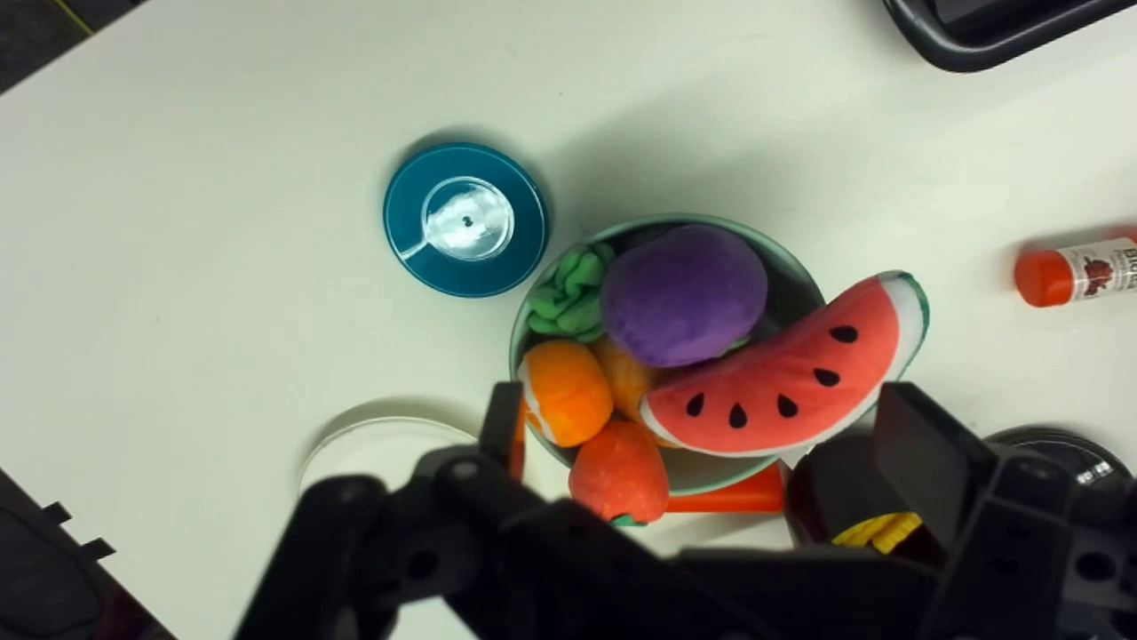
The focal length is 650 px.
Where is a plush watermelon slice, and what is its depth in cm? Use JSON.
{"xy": [775, 396], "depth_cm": 28.8}
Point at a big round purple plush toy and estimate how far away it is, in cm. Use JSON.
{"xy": [685, 283], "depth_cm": 28.1}
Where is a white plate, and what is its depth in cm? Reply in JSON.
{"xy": [377, 447], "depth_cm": 47.4}
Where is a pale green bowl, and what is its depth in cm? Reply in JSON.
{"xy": [700, 472], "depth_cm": 35.7}
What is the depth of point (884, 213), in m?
0.388
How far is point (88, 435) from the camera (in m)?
0.484
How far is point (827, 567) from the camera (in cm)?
9.3
